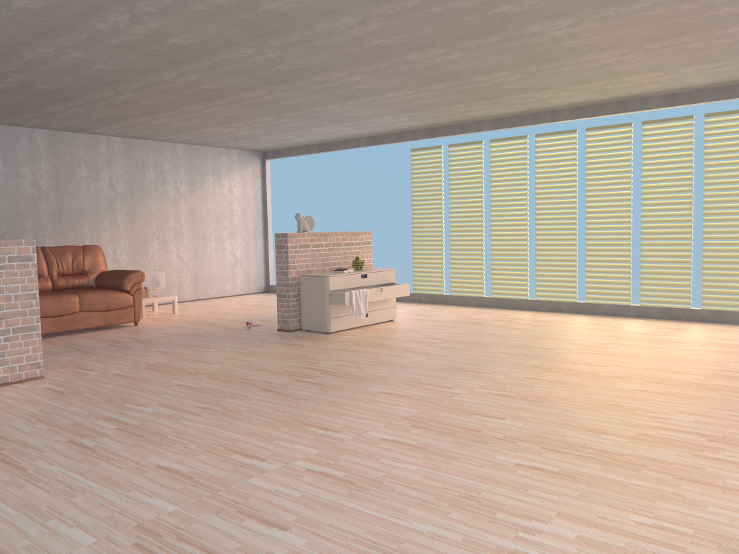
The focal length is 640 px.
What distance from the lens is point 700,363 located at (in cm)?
486

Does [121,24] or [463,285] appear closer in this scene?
[121,24]

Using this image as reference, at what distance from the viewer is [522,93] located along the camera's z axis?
674 cm

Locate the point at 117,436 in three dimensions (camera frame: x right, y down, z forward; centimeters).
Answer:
(-135, 85, 341)

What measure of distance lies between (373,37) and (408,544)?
3.65m

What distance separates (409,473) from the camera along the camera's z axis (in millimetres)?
2808

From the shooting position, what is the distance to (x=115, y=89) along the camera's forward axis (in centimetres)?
616

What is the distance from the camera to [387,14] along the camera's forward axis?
4.18 m

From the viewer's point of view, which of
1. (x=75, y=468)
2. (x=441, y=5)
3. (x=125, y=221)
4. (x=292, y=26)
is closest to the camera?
(x=75, y=468)

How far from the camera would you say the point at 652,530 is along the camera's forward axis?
88.2 inches

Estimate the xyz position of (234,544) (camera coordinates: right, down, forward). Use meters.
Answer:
(-0.47, 0.92, 2.20)

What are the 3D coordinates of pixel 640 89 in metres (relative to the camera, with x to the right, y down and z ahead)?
(2.83, -1.96, 6.69)

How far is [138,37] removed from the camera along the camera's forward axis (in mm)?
4552

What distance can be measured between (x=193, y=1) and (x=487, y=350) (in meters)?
3.56

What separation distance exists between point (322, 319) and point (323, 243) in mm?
969

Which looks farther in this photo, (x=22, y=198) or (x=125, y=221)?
(x=125, y=221)

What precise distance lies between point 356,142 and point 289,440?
7136 mm

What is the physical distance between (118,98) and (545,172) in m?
4.98

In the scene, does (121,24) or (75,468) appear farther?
(121,24)

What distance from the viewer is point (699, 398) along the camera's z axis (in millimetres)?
3906

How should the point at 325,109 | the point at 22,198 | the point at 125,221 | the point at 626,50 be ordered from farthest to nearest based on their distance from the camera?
the point at 125,221
the point at 22,198
the point at 325,109
the point at 626,50

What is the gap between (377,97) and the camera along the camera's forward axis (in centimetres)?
676

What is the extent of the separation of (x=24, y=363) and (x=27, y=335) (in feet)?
0.70
